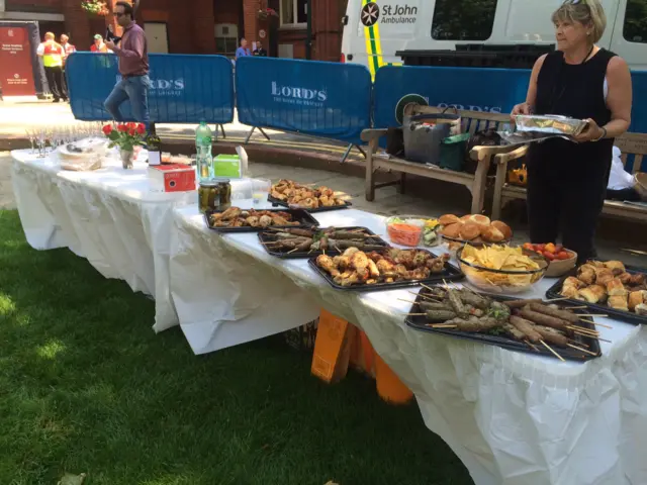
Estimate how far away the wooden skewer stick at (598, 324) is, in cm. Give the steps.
Edge pixels: (582, 318), (612, 326)
Physical size ≈ 9.9 cm
Apparent size = √((612 - 582)² + (326 - 318)²) = 31 px
Focal length ≈ 580 px
Depth = focal length · physical size / apparent size = 580 · 9.9 / 31 = 185.2 cm
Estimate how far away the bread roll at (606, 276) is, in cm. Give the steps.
Edge pixels: (596, 277), (614, 277)
Physical size ≈ 6.5 cm
Apparent size = 614 - 596 = 18 px
Depth = focal length · physical size / apparent size = 580 · 6.5 / 18 = 209.4 cm
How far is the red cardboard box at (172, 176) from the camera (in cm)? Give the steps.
Edge pixels: (149, 177), (195, 175)
Physical size ≈ 28.5 cm
Apparent size = √((195 - 149)² + (177 - 175)²) = 46 px
Depth = focal length · physical size / apparent size = 580 · 28.5 / 46 = 359.3 cm
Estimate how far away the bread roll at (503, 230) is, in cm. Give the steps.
Edge pixels: (493, 220), (510, 238)
Physical size ≈ 11.3 cm
Apparent size = √((510 - 493)² + (238 - 220)²) = 25 px
Depth = focal length · physical size / apparent size = 580 · 11.3 / 25 = 262.2 cm
